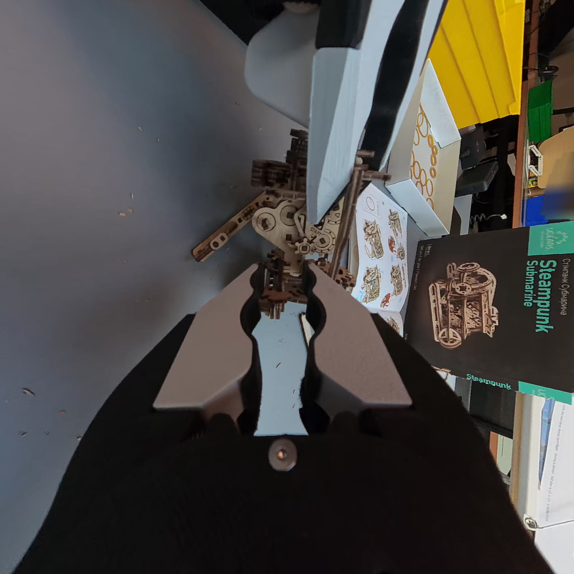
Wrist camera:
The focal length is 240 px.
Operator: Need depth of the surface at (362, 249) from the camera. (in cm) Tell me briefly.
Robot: That's 27 centimeters.
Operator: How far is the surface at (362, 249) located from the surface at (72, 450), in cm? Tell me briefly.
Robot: roughly 27 centimeters
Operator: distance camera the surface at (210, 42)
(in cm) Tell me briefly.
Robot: Depth: 16 centimeters.
